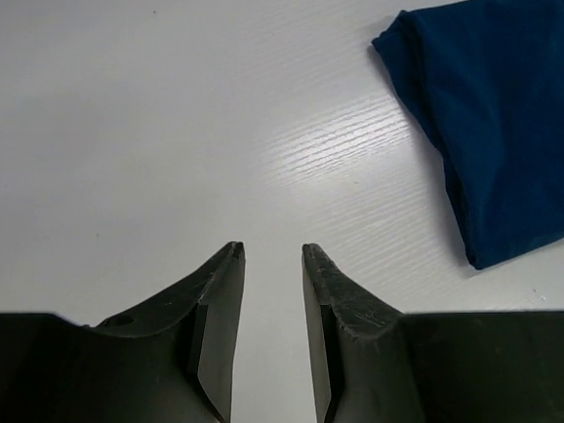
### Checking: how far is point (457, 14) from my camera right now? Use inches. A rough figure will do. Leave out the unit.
11

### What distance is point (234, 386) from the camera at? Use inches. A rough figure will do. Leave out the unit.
10

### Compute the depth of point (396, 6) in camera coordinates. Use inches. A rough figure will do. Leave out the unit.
12

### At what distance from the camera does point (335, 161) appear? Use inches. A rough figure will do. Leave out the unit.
11

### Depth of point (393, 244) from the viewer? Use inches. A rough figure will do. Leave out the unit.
11

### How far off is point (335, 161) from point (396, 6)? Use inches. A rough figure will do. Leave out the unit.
6

